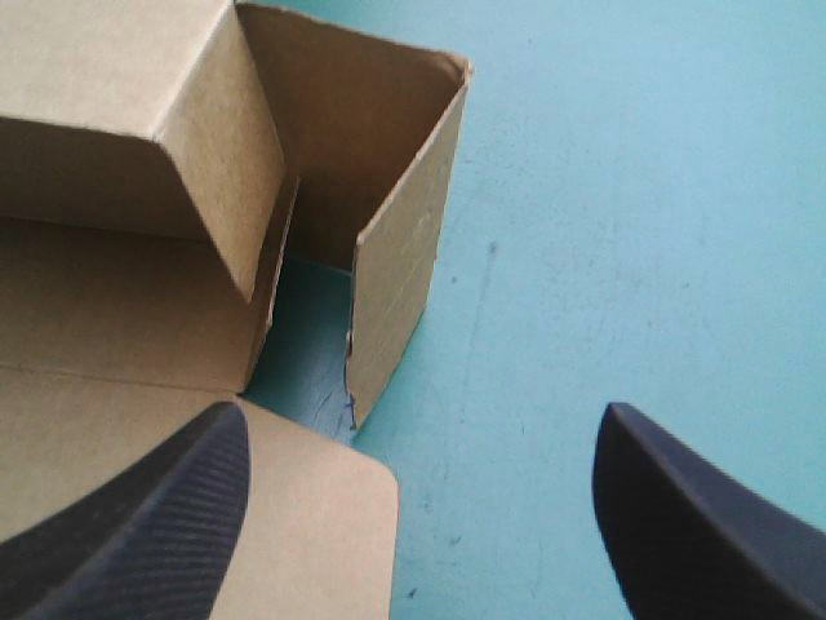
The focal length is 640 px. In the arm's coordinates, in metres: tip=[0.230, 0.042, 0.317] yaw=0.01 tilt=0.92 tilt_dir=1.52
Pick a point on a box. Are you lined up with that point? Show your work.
Box: pixel (161, 289)
Where the gripper would land if lowered vertically: (369, 593)
Error right in the image ≈ -0.137 m
Error up in the image ≈ 0.162 m
Image right, in the arm's axes = (cos(yaw), sin(yaw)) = (cos(0.01), sin(0.01)) = (1.000, 0.010)
Image up, in the arm's axes = (-sin(yaw), cos(yaw)) = (-0.010, 1.000)
Move = error right × image right + error up × image up = -0.137 × (1.000, 0.010) + 0.162 × (-0.010, 1.000) = (-0.139, 0.161) m
Goal = tip + move = (0.230, 0.042) + (-0.139, 0.161) = (0.091, 0.203) m
Length of the move = √((-0.139)² + 0.161²) = 0.213 m
Lined up (within 0.02 m)? 0.213 ≥ 0.02, so no
